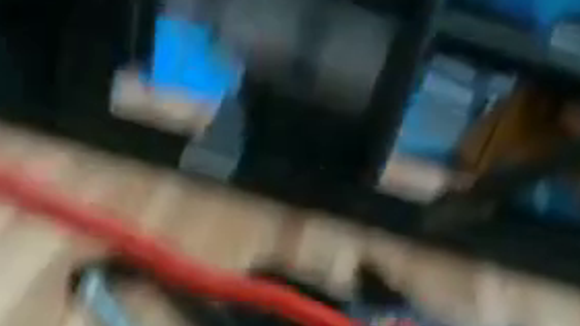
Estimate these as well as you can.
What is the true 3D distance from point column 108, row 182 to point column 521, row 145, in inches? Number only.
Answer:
38.1
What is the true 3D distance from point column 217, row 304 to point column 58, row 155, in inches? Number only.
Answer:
9.4
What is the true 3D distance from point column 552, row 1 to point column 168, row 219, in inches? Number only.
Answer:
30.3
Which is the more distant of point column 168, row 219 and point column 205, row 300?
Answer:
point column 168, row 219
